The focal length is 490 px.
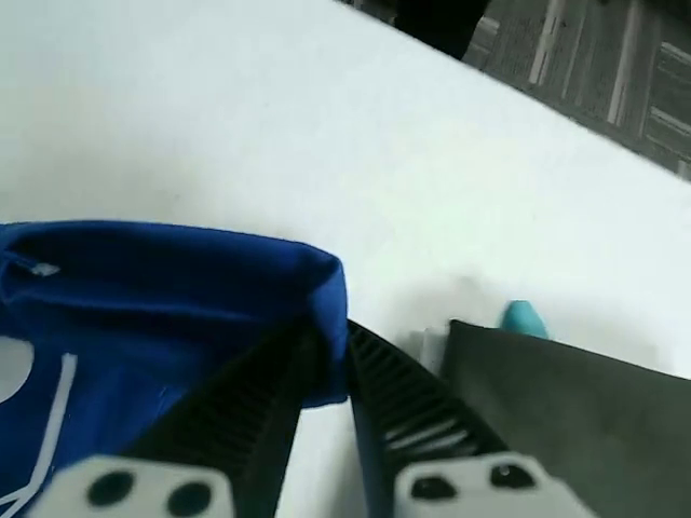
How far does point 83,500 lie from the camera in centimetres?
6.9

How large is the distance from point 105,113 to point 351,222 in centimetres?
12.2

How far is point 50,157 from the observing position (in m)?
0.210

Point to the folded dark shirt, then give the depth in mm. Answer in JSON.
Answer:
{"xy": [563, 378], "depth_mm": 189}

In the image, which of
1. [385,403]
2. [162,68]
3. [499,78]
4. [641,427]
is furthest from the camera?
[499,78]

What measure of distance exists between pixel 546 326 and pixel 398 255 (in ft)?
0.281

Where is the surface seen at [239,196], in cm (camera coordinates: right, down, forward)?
(-5.5, -2.9, 22.7)

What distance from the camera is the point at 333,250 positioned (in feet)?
0.762

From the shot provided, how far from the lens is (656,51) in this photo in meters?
1.269

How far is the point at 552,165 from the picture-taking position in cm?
27.3

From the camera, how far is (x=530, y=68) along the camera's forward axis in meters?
1.142

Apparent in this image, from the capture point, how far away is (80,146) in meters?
0.214

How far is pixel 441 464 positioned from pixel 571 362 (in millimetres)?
132

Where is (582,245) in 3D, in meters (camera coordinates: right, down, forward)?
(0.123, -0.008, 0.266)

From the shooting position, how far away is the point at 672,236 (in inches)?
11.17

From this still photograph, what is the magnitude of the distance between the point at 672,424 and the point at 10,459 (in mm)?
249

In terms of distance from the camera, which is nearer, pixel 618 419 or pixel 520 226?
pixel 618 419

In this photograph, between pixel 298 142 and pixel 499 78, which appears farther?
pixel 499 78
